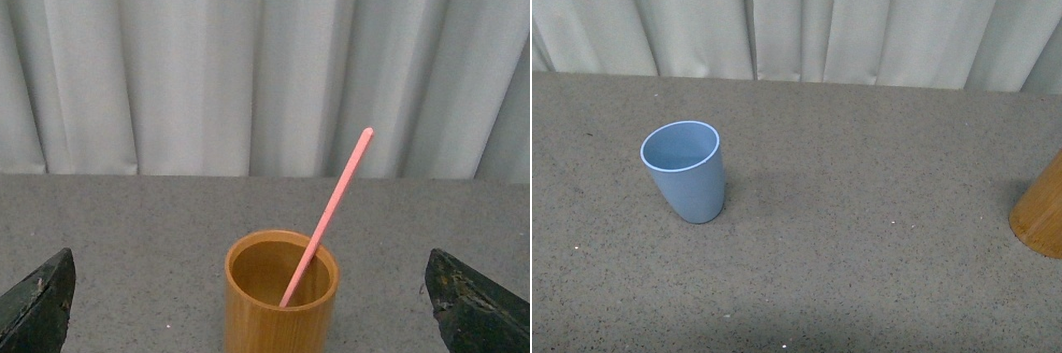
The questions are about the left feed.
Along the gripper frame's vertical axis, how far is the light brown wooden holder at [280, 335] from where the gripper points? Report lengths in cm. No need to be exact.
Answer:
18 centimeters down
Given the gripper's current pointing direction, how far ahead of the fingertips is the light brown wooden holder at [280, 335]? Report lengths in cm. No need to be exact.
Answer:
12 centimeters
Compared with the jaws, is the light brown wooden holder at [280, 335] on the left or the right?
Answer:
right
